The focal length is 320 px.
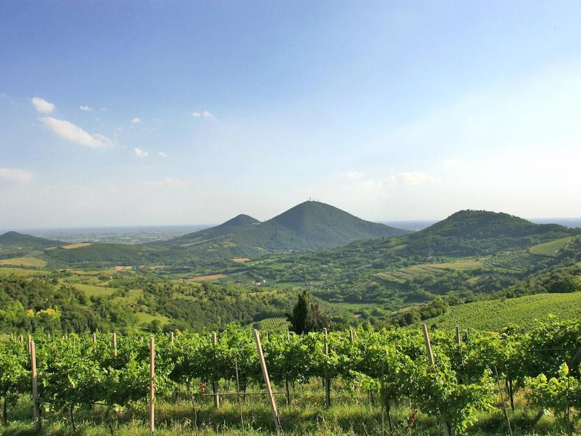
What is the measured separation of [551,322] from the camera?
10229mm

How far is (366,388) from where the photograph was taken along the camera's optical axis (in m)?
6.59

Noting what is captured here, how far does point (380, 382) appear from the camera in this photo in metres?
6.92

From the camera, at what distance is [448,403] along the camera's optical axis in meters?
6.01

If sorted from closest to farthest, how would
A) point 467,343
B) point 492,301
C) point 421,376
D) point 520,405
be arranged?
point 421,376, point 520,405, point 467,343, point 492,301

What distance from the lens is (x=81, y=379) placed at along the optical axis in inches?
309

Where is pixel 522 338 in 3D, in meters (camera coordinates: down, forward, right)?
(3.68, 10.06, 7.03)

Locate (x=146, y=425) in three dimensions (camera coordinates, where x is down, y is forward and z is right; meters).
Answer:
(5.12, 7.78, -3.56)

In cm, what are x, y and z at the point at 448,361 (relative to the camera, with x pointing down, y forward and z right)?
(379, 861, 411)

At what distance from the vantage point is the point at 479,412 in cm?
843

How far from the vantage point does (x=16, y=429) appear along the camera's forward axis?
25.3 feet

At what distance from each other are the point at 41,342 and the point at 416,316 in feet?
175

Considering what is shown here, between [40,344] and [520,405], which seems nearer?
[520,405]

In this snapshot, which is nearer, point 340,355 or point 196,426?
point 196,426

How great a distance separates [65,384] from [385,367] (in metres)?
8.48

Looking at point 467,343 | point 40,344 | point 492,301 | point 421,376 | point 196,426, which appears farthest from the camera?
point 492,301

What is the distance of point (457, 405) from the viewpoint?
5923mm

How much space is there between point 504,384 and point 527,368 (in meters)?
4.22

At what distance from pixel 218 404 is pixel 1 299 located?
85108 millimetres

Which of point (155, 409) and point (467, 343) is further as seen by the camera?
point (467, 343)

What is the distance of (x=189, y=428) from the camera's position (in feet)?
24.9

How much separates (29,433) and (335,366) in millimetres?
7930

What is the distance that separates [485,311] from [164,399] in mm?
49090
